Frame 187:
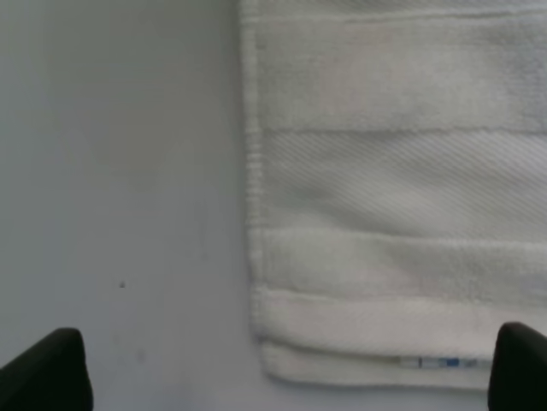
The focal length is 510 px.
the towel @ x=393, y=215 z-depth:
147 millimetres
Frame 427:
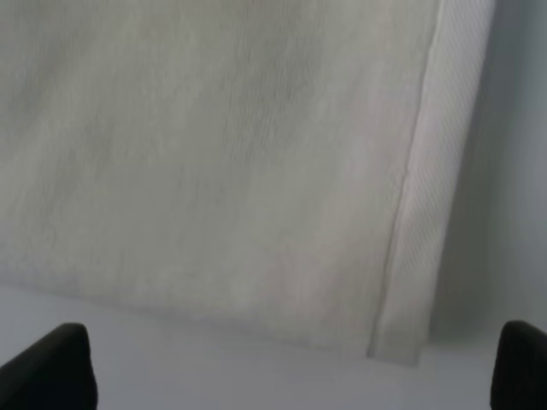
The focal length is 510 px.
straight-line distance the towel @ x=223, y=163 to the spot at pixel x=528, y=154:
117 millimetres
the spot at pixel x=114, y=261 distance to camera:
216 millimetres
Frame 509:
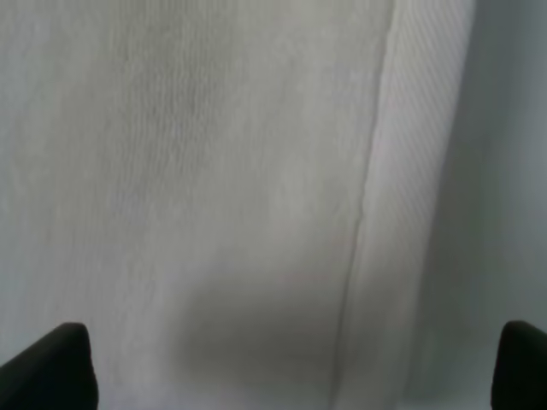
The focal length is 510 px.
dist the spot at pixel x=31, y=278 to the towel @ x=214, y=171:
67 millimetres
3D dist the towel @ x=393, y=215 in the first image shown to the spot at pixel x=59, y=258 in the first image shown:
110 millimetres
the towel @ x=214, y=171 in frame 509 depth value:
149 millimetres
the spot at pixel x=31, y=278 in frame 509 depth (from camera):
161 millimetres
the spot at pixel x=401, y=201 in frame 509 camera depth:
150 millimetres
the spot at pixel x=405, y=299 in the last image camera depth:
156 millimetres
